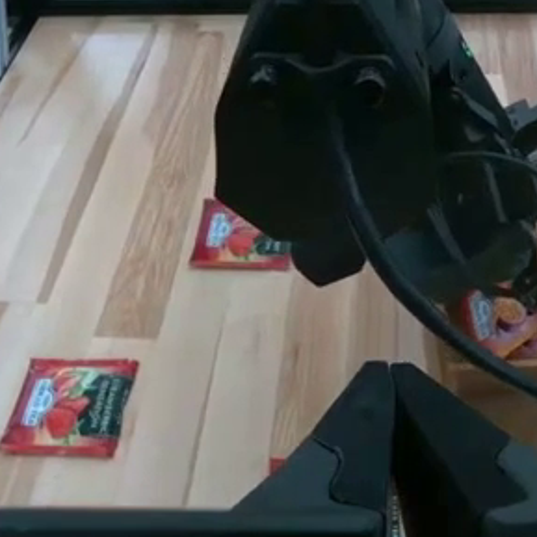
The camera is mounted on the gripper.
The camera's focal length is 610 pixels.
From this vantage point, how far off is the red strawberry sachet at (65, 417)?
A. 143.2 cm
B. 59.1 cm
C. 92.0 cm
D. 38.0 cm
D.
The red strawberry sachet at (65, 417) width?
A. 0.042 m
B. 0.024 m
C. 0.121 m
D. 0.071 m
D.
